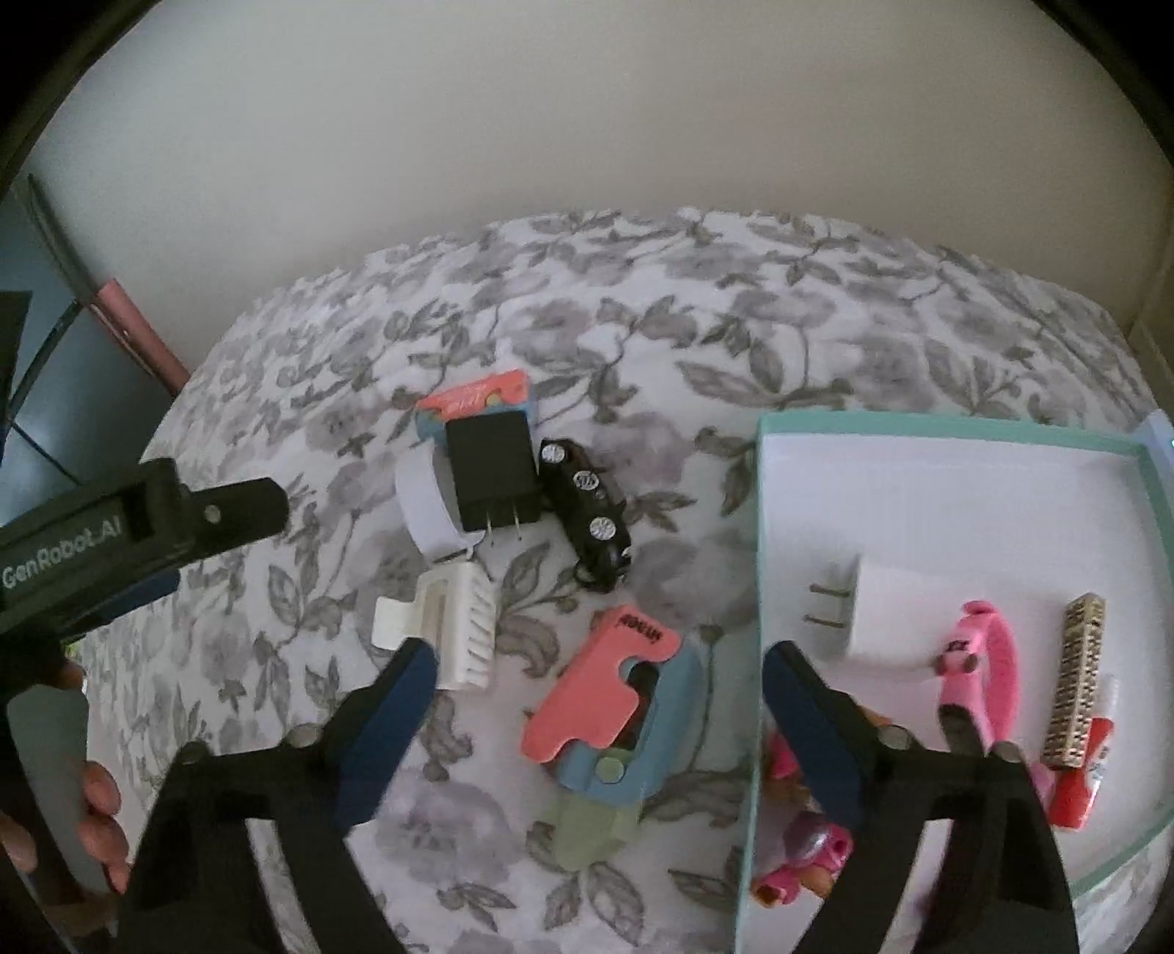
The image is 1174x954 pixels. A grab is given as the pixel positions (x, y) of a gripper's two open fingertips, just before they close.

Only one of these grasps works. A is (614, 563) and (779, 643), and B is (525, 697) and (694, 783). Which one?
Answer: B

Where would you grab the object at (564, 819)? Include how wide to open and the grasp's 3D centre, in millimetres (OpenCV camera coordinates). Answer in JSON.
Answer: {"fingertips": [[523, 702], [690, 790]], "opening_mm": 76, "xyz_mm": [3, 89, 158]}

